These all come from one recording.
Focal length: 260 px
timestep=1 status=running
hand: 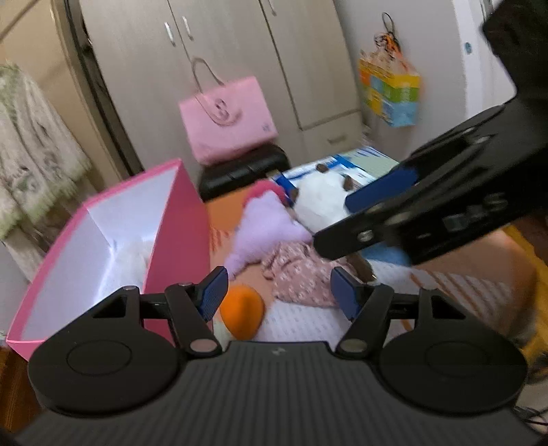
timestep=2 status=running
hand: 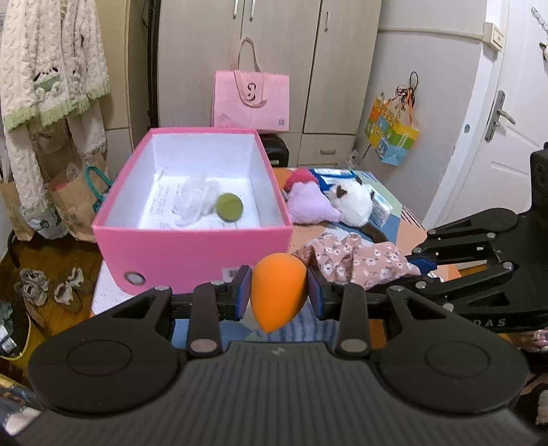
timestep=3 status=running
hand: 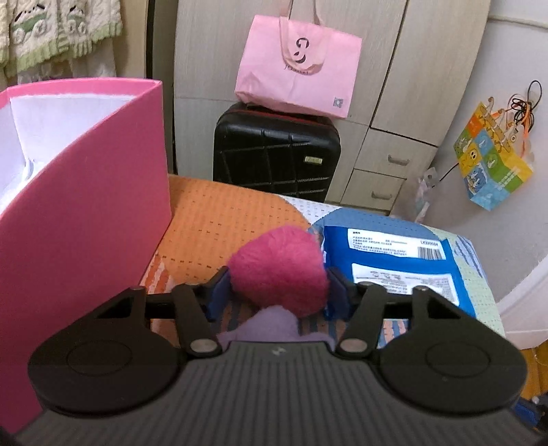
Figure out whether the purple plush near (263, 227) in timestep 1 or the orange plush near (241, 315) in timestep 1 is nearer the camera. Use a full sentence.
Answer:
Measured from the camera, the closer of the orange plush near (241, 315) in timestep 1 and the purple plush near (263, 227) in timestep 1 is the orange plush.
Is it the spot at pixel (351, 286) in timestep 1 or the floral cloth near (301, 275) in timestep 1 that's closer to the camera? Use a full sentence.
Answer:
Of the spot at pixel (351, 286) in timestep 1 and the floral cloth near (301, 275) in timestep 1, nearest the camera position is the spot at pixel (351, 286) in timestep 1.
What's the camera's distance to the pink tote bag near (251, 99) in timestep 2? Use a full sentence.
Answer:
The distance from the camera to the pink tote bag near (251, 99) in timestep 2 is 981 millimeters.
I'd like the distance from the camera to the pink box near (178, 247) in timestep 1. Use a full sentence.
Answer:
The camera's distance to the pink box near (178, 247) in timestep 1 comes out to 234 millimeters.
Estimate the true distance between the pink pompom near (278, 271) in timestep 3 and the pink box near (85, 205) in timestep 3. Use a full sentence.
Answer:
Taking depth into account, the pink pompom near (278, 271) in timestep 3 and the pink box near (85, 205) in timestep 3 are 99 millimeters apart.
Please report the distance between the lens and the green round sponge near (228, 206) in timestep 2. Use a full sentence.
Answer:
Relative to the camera, the green round sponge near (228, 206) in timestep 2 sits at a depth of 403 millimeters.
